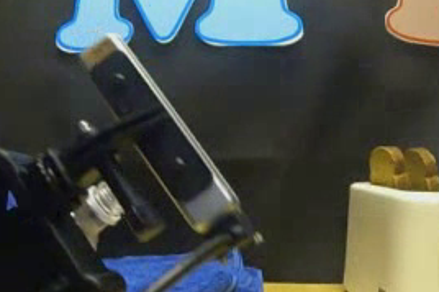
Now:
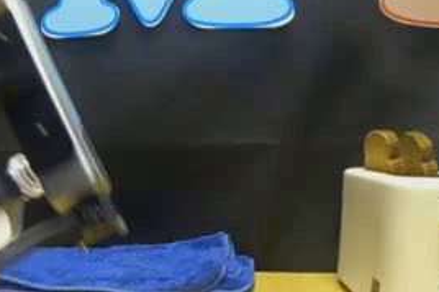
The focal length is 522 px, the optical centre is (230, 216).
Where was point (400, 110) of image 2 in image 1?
[404, 127]
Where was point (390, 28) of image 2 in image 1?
[395, 47]
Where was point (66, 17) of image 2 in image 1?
[81, 32]
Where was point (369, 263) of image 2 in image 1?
[375, 273]
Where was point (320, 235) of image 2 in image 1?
[325, 246]
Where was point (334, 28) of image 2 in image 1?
[341, 46]
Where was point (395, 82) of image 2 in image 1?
[399, 99]
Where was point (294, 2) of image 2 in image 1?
[302, 21]
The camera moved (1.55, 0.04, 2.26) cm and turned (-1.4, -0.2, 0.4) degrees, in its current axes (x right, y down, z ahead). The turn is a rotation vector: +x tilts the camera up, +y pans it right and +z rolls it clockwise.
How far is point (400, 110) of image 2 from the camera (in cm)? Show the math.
Match in image 1: (404, 127)
Lens distortion: too large to triangulate
Depth ≈ 69.3 cm
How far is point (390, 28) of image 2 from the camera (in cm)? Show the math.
Match in image 1: (395, 47)
Lens distortion: too large to triangulate
Depth ≈ 67.3 cm
